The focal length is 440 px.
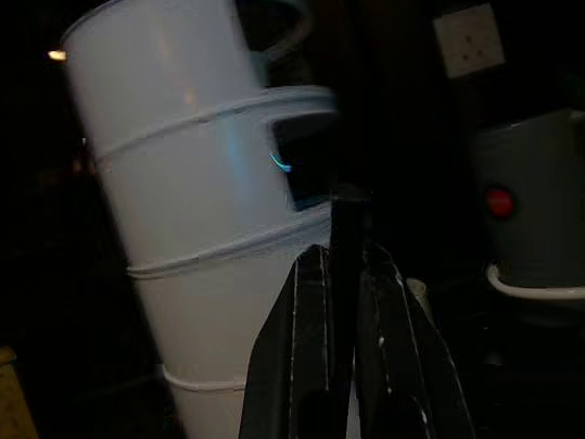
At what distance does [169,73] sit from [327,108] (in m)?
0.138

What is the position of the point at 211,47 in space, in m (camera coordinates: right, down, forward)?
(-0.062, -0.131, 0.335)

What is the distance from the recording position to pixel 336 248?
8.5 cm

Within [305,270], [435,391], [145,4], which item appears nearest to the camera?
[435,391]

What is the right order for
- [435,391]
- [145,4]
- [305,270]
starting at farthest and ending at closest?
[145,4], [305,270], [435,391]

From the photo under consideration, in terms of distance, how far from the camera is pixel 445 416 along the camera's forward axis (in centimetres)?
6.5

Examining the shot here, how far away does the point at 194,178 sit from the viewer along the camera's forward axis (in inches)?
13.43

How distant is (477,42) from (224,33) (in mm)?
435

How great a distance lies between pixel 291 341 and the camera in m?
0.075

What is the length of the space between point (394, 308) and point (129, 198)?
31.9 centimetres

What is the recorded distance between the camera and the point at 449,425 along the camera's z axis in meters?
0.064

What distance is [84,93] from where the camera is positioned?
0.366 metres

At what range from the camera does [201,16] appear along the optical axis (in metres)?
0.334

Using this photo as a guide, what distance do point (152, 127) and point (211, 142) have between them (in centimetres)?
4.7

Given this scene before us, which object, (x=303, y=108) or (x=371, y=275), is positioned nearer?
(x=371, y=275)

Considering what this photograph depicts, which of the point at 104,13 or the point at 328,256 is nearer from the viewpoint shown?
the point at 328,256

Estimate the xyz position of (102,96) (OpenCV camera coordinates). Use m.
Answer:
(-0.151, -0.098, 0.354)

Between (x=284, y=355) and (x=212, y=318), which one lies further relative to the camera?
(x=212, y=318)

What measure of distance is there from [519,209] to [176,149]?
368 mm

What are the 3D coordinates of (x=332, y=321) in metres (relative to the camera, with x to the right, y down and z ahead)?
(0.007, 0.018, 0.078)

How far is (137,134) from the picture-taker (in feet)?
1.127

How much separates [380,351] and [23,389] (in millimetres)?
554

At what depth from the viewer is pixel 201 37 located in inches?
13.15
